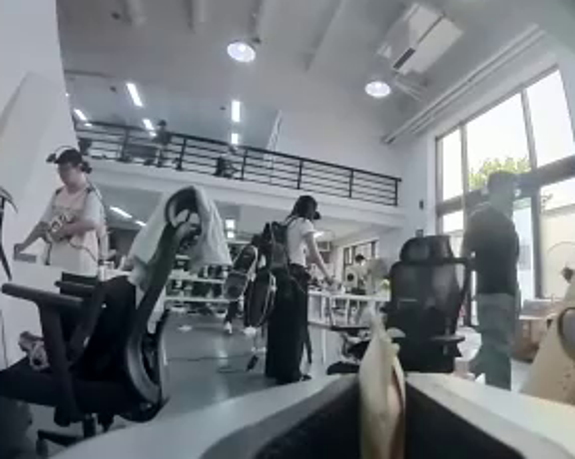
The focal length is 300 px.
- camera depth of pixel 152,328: 1.14 metres
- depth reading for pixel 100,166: 5.66 metres
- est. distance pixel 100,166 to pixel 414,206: 6.34 metres
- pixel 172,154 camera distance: 6.16 metres
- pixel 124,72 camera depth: 5.95 metres
